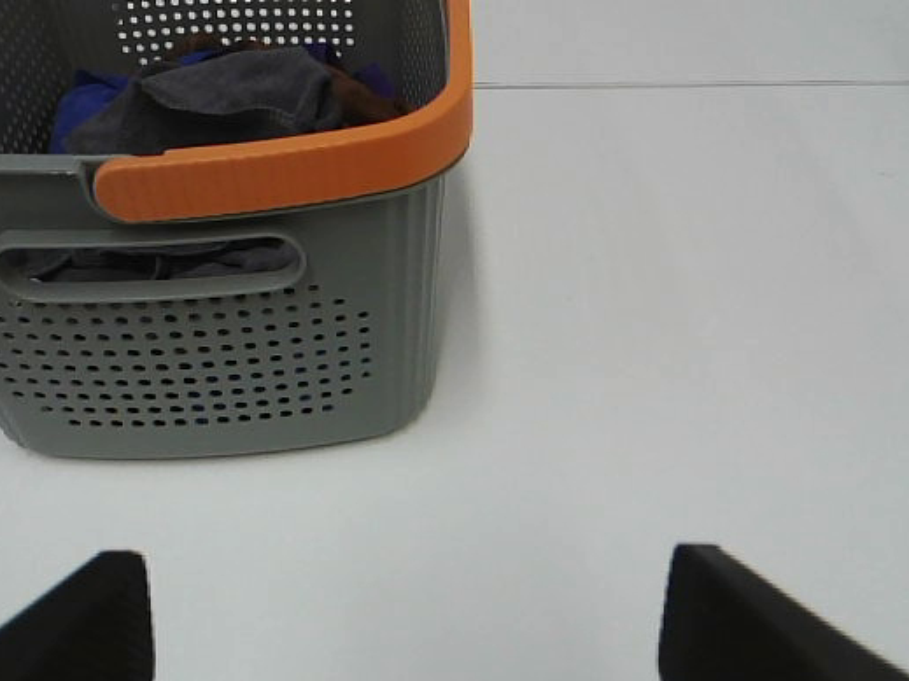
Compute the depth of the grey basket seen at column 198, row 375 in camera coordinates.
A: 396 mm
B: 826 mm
A

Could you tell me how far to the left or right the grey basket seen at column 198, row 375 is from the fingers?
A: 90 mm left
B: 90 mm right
A

